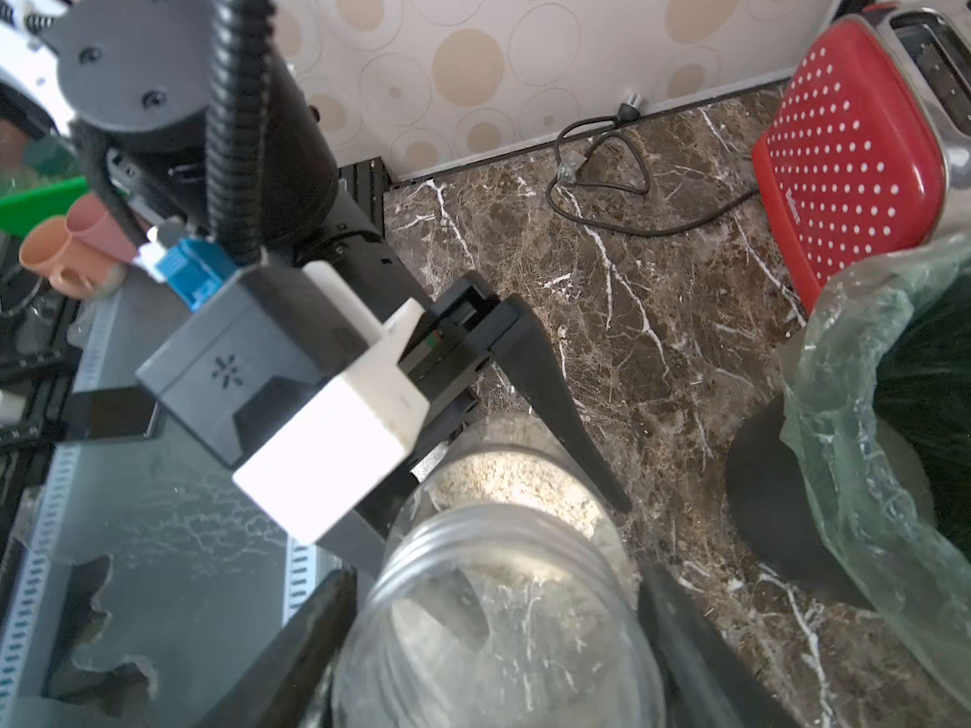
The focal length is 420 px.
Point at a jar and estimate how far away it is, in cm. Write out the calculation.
Pixel: (495, 636)
Endpoints: (359, 615), (634, 615)
Apparent span = 634 - 359 = 275 px
True span ~ 6.0 cm
Distance = focal length * true span / apparent span = 420 * 6.0 / 275 = 9.2 cm
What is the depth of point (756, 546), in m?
0.392
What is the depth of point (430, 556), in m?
0.093
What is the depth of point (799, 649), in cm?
37.5
